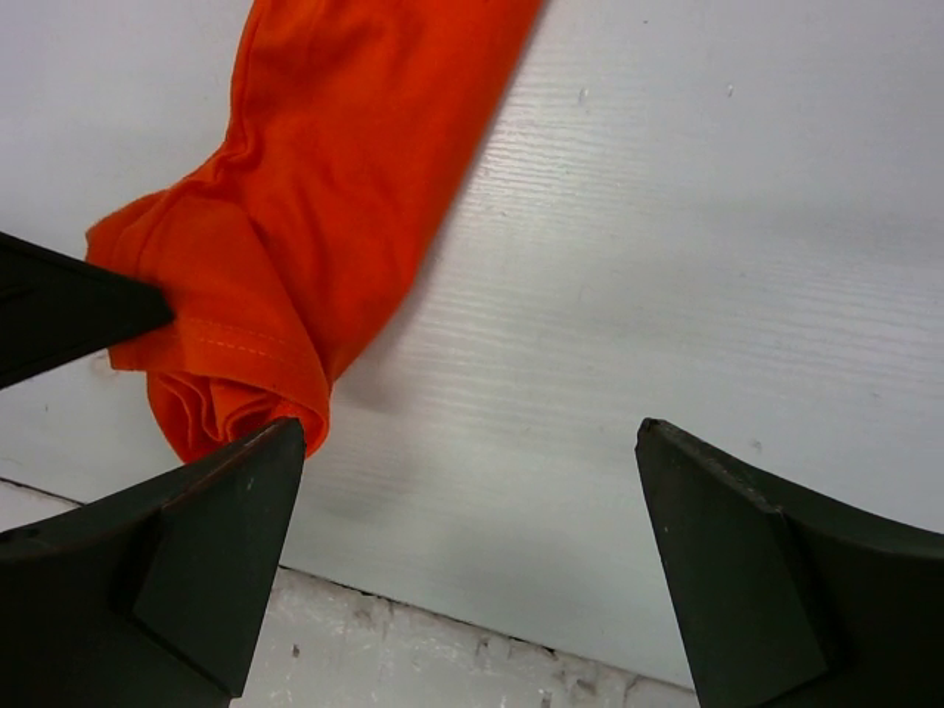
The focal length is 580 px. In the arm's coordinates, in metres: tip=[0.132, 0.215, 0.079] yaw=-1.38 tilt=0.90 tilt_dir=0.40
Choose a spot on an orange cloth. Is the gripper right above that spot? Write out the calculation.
Orange cloth: at (283, 251)
Spot straight below the gripper: (526, 408)
Offset right in the picture ≈ -0.092 m
Offset up in the picture ≈ 0.064 m
Picture right, in the arm's axes = (cos(yaw), sin(yaw)) = (cos(-1.38), sin(-1.38)) = (0.190, -0.982)
Picture up, in the arm's axes = (-sin(yaw), cos(yaw)) = (0.982, 0.190)
Move = offset right · picture right + offset up · picture up = -0.092 · (0.190, -0.982) + 0.064 · (0.982, 0.190) = (0.045, 0.103) m
New position = tip + move = (0.132, 0.215) + (0.045, 0.103) = (0.177, 0.318) m
Distance to move = √(0.045² + 0.103²) = 0.112 m
Lined up (within 0.02 m)? 0.112 ≥ 0.02, so no
